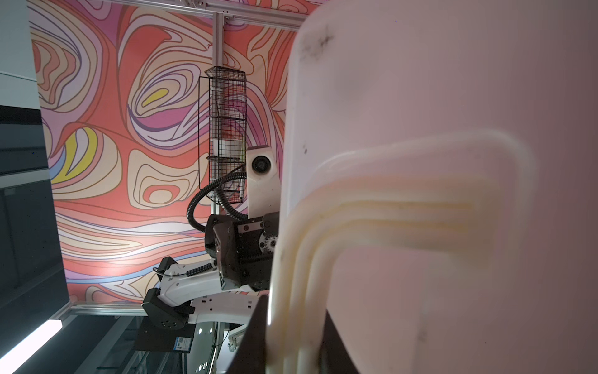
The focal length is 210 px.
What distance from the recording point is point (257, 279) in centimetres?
24.6

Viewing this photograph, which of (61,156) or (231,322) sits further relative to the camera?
(61,156)

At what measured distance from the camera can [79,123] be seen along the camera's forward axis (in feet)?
2.313

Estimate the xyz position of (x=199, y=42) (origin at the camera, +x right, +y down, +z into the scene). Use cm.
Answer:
(-28.6, -44.3, 68.7)

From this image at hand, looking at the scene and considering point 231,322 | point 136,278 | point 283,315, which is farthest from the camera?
point 136,278

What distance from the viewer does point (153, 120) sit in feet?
2.365

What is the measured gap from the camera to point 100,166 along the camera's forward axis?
0.735 meters

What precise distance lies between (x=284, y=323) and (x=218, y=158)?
657mm

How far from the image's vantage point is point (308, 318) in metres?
0.072

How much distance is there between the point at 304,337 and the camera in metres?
0.065

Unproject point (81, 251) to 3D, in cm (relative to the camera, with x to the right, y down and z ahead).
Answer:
(-77.4, 23.0, 78.8)

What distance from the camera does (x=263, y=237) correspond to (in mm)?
249

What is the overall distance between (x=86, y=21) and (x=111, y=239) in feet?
2.247

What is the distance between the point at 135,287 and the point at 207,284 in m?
0.688

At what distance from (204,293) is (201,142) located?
0.517 m

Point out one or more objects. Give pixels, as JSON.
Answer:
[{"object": "white C-shaped handle", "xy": [356, 210]}]

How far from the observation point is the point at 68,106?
2.273 feet

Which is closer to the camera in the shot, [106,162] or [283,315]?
[283,315]
